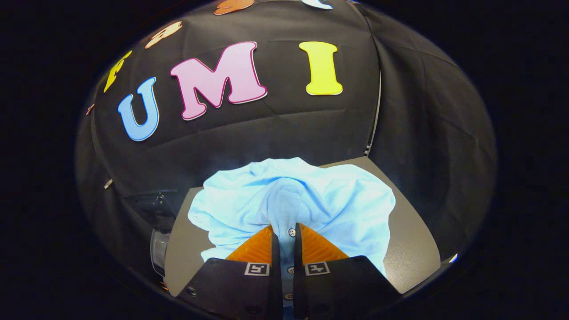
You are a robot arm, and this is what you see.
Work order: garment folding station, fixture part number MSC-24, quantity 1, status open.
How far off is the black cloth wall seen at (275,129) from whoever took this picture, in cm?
Roughly 58.7 centimetres
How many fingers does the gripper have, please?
The gripper has two fingers.
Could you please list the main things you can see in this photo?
There is a crumpled light blue garment on a grey table, a gripper with orange and black fingers, and a black cloth backdrop with colourful letters on it.
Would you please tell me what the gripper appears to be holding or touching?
The gripper's fingers are at the light blue fabric, though it isn't clear whether they are actually gripping it.
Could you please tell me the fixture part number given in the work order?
MSC-24
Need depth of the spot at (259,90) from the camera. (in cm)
Roughly 48.1 centimetres
